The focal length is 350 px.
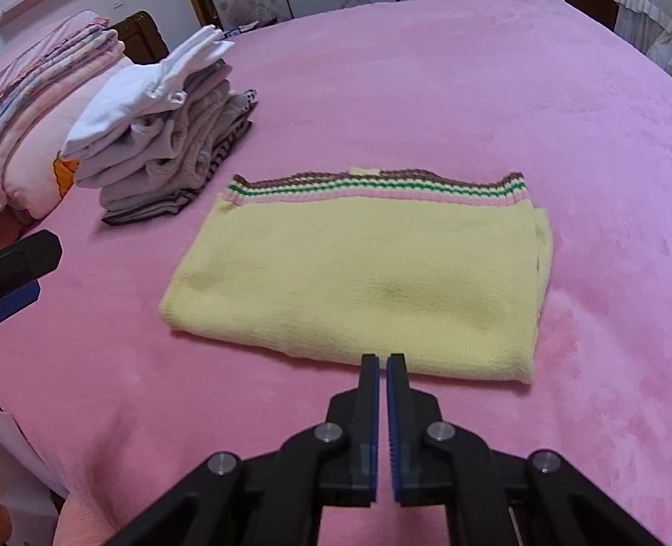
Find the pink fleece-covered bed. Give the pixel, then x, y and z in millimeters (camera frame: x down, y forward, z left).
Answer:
(631, 234), at (-36, 219, -259)

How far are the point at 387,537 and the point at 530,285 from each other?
0.651 ft

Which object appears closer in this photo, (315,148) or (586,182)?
(586,182)

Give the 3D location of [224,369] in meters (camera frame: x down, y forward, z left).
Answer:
(0.079, 0.268, 0.095)

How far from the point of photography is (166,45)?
1650mm

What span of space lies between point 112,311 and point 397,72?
1.899 ft

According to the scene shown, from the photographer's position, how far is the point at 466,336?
218 mm

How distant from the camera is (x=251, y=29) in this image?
1.648m

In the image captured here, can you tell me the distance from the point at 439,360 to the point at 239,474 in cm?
17.4

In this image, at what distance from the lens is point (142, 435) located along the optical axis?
0.252 metres

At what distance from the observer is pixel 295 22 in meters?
1.233

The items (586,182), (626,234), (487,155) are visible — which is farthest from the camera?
(487,155)

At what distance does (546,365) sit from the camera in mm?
193

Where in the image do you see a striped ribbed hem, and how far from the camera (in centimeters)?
[379, 187], 31.0 centimeters

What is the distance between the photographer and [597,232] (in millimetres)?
233

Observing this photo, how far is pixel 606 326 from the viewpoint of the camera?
0.627 ft

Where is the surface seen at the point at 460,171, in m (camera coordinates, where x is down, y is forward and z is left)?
(-0.104, 0.322, -0.125)

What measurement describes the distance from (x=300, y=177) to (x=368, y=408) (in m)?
0.309

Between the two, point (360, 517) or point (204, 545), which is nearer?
point (204, 545)
